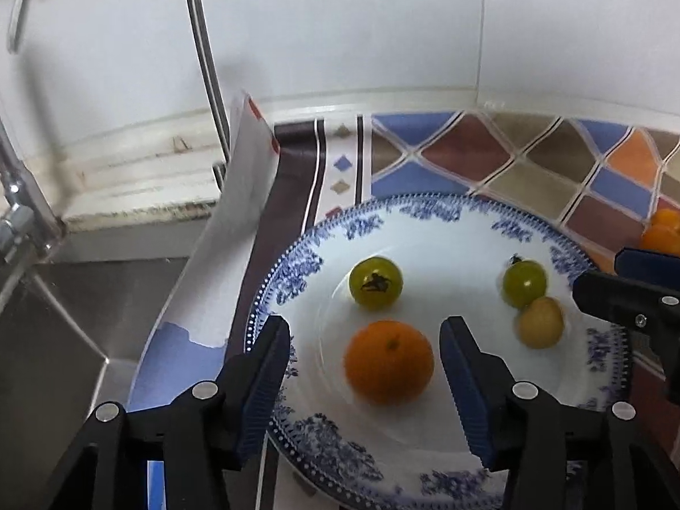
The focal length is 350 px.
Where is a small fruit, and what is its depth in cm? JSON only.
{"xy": [376, 280], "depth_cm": 18.5}
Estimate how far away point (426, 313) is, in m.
0.194
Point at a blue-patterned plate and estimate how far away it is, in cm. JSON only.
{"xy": [404, 466], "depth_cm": 12.6}
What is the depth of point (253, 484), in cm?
12.6
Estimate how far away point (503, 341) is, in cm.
17.5
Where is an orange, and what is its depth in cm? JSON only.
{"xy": [389, 360], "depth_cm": 13.8}
